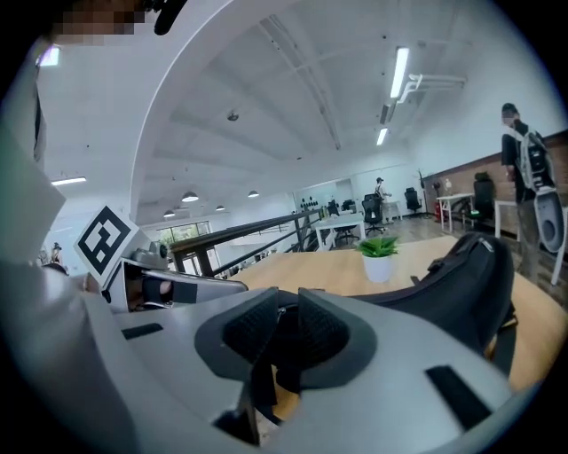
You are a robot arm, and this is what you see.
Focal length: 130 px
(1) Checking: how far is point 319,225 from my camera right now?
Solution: Approximately 222.8 centimetres
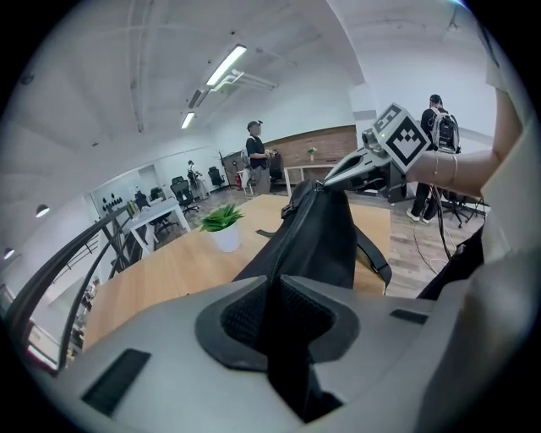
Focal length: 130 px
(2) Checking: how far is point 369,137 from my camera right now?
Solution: Approximately 16.6 centimetres
